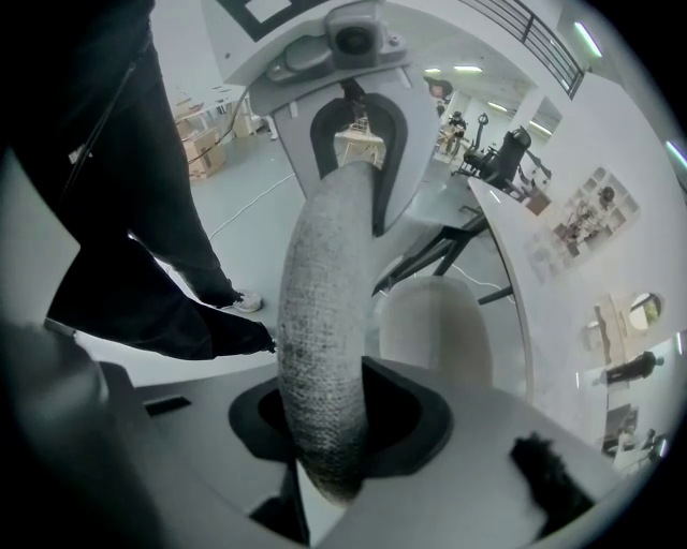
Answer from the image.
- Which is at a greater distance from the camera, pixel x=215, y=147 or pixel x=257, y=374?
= pixel x=215, y=147
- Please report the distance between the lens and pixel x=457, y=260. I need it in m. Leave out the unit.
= 1.144
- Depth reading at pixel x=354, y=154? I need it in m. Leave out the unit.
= 1.721
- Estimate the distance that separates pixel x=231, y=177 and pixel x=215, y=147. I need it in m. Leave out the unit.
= 0.494
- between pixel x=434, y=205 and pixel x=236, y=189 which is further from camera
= pixel x=434, y=205
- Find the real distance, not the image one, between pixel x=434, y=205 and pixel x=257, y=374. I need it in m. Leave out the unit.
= 2.016
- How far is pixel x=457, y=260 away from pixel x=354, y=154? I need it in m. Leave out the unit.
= 1.673
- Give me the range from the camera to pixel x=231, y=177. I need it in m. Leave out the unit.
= 1.290
